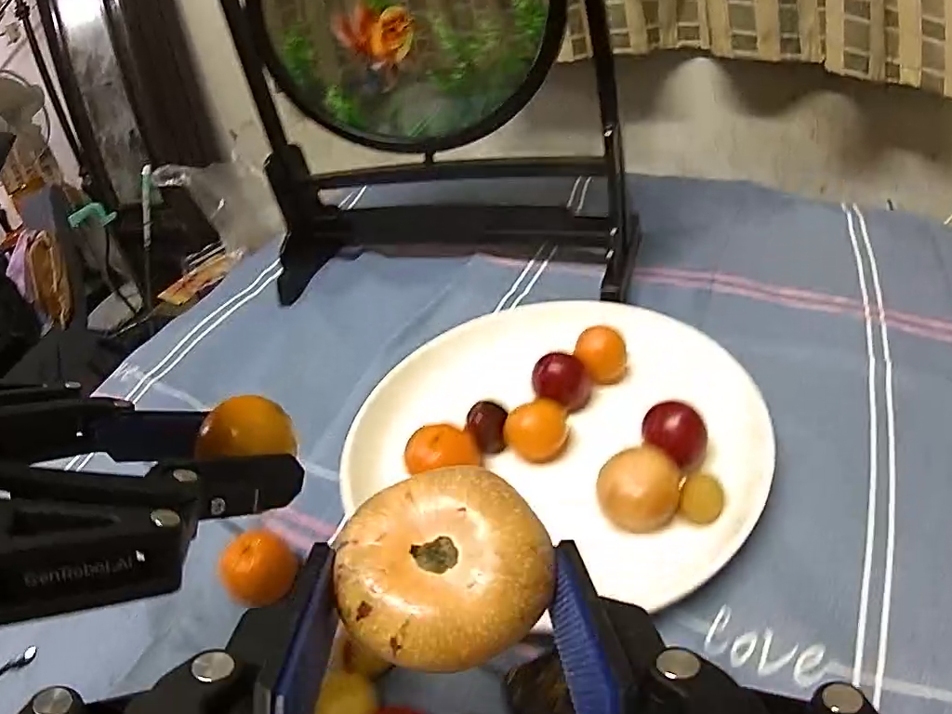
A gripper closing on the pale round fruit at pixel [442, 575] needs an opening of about 4.5 centimeters.
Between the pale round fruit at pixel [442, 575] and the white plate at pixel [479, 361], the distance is 31.6 centimeters.
